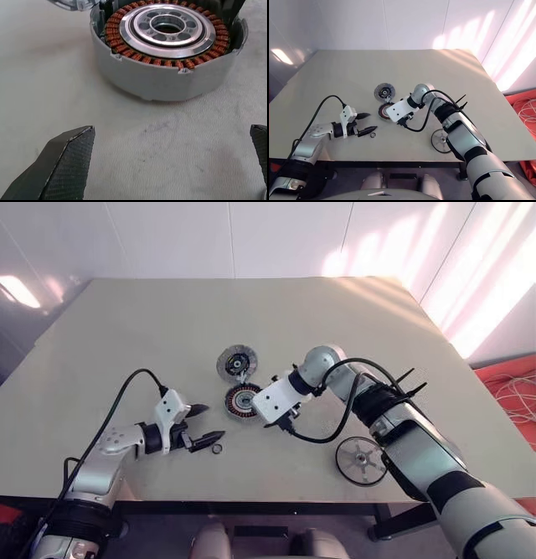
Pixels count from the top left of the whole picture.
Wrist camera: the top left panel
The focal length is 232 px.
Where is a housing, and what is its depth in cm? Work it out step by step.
Position in the image: (165, 46)
Edge pixels: (93, 42), (244, 42)
Size in pixels = 244 - 93 = 151 px
Actual size ≈ 8.6 cm
Distance = focal length * actual size / size in pixels = 232 * 8.6 / 151 = 13.2 cm
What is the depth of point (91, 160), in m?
0.109
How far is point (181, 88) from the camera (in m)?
0.123
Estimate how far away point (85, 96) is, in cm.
13.3
